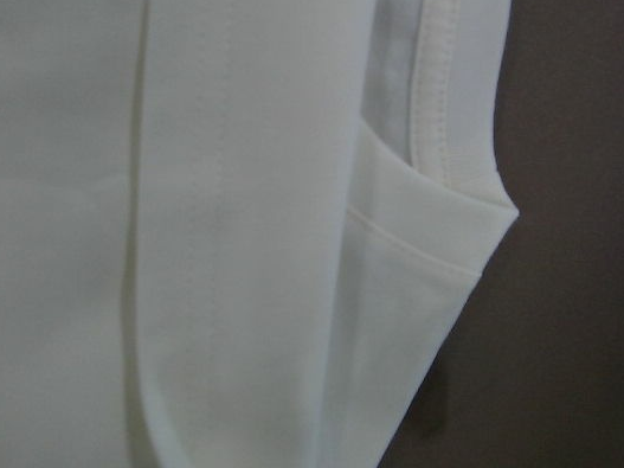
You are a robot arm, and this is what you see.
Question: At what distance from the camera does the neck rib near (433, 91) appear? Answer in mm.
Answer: 158mm

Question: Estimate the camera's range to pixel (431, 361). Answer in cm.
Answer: 16.9cm

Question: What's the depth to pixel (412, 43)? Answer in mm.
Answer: 155mm

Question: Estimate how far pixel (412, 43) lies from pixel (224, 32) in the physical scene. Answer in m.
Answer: 0.054m

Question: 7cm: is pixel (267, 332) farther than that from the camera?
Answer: yes

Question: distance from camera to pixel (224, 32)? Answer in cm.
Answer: 13.8cm

